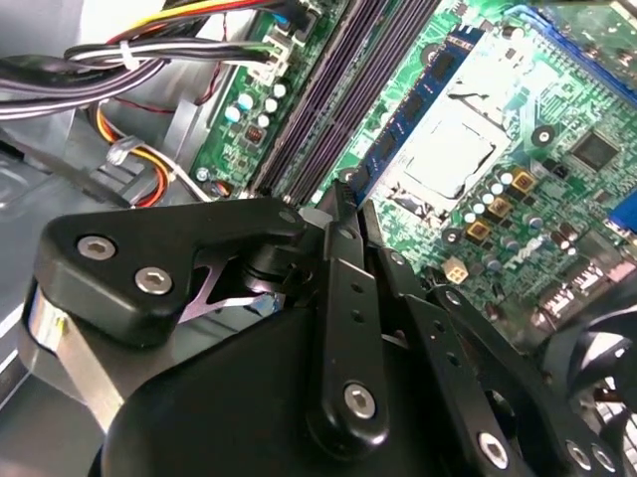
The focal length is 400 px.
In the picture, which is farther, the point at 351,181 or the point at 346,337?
the point at 351,181

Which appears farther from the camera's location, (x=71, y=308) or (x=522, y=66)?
(x=522, y=66)

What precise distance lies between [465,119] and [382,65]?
0.168 ft

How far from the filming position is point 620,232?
0.232m

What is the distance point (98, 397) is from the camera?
66mm

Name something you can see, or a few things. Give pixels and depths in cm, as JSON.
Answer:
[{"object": "processor socket", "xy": [448, 150], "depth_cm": 21.1}]

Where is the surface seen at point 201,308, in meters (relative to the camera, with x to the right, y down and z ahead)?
(-0.028, 0.018, 0.096)

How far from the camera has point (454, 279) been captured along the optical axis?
247 millimetres

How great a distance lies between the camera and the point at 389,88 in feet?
0.656

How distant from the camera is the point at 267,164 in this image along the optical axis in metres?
0.216

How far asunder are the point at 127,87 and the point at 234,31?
67 mm

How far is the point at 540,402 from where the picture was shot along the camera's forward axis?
0.289 ft

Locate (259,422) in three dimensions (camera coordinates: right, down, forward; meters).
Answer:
(-0.009, 0.029, 0.060)

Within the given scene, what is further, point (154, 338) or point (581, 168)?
point (581, 168)

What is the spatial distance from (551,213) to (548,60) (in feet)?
0.289

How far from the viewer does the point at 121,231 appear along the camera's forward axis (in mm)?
79

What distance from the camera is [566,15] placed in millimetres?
150

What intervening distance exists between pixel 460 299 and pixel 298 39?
0.137 metres
